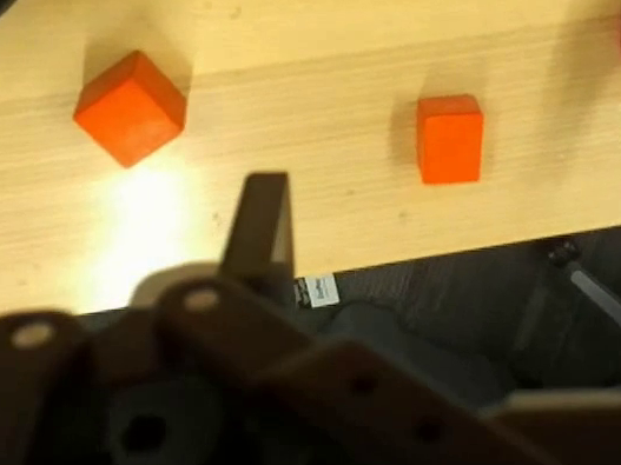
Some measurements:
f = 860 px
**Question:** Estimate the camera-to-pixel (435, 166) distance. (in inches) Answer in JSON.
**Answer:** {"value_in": 16.1}

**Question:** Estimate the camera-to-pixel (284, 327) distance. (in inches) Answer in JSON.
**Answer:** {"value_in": 4.0}

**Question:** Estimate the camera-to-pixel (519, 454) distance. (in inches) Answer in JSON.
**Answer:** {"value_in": 3.0}

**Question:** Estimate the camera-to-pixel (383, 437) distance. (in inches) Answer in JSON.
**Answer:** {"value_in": 3.1}

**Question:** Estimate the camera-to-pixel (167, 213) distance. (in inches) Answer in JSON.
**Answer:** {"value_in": 17.5}

